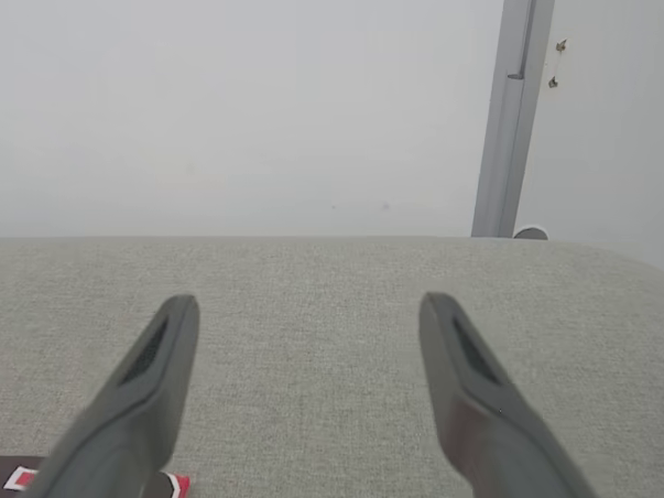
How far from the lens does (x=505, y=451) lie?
75 millimetres

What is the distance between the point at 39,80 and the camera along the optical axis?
542 mm

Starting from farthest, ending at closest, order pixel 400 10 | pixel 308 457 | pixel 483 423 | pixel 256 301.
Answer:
1. pixel 400 10
2. pixel 256 301
3. pixel 308 457
4. pixel 483 423

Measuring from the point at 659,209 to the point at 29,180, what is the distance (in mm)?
784

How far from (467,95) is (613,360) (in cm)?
34.2

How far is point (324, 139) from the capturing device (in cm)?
59.3

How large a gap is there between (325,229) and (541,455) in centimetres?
58.0

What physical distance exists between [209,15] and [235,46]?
0.127ft

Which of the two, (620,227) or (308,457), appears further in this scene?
(620,227)

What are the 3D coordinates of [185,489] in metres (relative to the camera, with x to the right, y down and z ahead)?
(-0.065, 0.106, 0.240)

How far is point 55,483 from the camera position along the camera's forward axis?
0.065 m

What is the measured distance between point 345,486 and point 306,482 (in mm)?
17

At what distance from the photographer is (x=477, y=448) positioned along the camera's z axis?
0.082 metres

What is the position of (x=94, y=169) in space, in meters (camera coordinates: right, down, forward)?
(-0.272, -0.091, 0.597)

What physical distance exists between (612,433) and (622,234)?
0.528 meters

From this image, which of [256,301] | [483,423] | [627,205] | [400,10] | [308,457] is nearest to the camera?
[483,423]

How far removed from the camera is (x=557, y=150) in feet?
2.187

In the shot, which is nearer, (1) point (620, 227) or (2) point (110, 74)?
(2) point (110, 74)

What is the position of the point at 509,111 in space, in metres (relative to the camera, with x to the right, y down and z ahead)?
(0.199, -0.154, 0.609)

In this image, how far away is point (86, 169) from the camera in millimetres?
596

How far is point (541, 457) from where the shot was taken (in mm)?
73

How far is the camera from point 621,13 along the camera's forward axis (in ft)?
1.927

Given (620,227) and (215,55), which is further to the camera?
(620,227)
